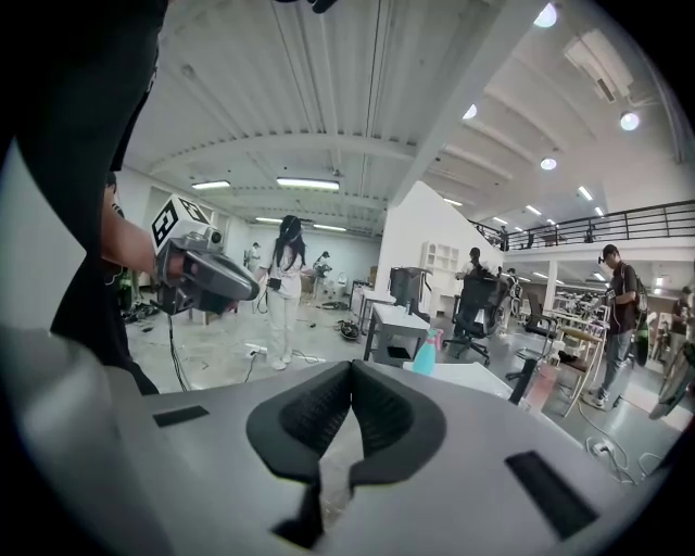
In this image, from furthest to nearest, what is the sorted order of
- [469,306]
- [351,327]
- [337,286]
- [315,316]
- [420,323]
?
[337,286] > [315,316] > [351,327] > [469,306] > [420,323]

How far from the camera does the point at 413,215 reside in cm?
396.0

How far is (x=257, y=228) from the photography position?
549.5cm

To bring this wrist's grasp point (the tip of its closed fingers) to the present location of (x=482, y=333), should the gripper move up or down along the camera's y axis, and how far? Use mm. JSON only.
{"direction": "down", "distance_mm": 578}

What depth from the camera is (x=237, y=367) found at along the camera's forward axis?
1420 mm

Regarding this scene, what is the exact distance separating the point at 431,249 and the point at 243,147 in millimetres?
4500

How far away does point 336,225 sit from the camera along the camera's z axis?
5.154 metres

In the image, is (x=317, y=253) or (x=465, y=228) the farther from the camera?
(x=317, y=253)

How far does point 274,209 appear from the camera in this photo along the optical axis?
16.777ft

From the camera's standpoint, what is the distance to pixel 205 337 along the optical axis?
1.762m

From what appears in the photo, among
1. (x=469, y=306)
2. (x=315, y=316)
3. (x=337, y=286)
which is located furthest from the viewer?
(x=337, y=286)

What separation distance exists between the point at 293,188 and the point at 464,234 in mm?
4839

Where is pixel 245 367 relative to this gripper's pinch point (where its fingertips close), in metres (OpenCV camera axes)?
(-1.115, 0.896, 1.357)

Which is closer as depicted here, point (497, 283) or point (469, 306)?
point (497, 283)

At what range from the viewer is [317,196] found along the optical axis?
3.879m

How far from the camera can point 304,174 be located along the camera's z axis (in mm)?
3010

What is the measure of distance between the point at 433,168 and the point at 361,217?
4694 mm

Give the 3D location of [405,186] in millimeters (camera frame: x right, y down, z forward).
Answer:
(940, -1595, 2527)

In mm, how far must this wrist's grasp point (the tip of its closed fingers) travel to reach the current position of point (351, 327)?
2963

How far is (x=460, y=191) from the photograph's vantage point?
21.923ft

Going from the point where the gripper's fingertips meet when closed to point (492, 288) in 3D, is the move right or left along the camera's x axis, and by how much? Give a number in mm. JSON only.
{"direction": "right", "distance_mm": 1575}

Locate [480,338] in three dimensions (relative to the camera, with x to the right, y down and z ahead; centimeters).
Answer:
(152.2, 69.5, 157.5)

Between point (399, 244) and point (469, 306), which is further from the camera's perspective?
point (399, 244)

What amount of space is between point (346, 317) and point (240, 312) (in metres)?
2.367

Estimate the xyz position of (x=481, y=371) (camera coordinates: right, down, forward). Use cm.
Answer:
(62.6, 44.5, 60.1)

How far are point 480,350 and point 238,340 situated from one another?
10.750 ft

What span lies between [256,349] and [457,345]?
9.301 ft
